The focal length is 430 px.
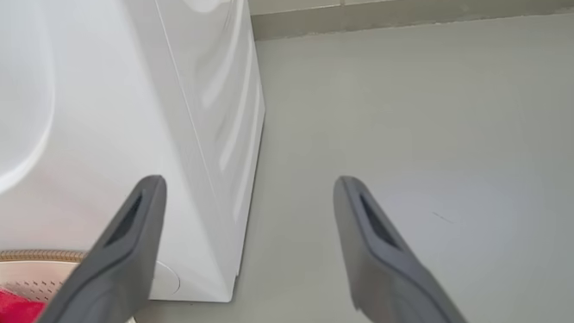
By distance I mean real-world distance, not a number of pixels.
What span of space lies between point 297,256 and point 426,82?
477 millimetres

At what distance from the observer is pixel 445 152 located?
2.357 feet

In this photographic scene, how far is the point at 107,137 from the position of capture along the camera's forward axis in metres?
0.353

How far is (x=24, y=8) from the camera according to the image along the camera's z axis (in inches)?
11.34

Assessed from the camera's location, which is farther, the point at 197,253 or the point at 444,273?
the point at 444,273

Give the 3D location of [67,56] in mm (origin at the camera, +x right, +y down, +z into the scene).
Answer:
(-167, -80, 299)

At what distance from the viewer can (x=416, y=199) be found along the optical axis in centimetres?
65.7

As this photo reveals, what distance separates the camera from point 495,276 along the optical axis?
1.814 ft

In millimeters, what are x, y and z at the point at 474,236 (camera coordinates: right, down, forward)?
(243, 97, 599)

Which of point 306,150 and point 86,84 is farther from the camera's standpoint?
point 306,150

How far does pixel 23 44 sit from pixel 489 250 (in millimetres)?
577

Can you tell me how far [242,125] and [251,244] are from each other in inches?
6.87

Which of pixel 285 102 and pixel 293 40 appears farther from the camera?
pixel 293 40

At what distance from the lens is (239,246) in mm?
589

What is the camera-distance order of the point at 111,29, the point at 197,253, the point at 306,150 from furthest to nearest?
the point at 306,150
the point at 197,253
the point at 111,29

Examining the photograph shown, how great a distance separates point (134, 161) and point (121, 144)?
21mm

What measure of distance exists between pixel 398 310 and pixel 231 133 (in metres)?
0.493

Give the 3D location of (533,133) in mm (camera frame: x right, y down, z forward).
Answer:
(396, -48, 732)

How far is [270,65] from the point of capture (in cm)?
98.3

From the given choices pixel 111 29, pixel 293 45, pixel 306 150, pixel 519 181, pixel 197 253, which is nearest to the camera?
pixel 111 29

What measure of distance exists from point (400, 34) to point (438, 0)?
125 millimetres

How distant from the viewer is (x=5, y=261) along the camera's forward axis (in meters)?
0.477

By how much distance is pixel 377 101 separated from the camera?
84.5 centimetres
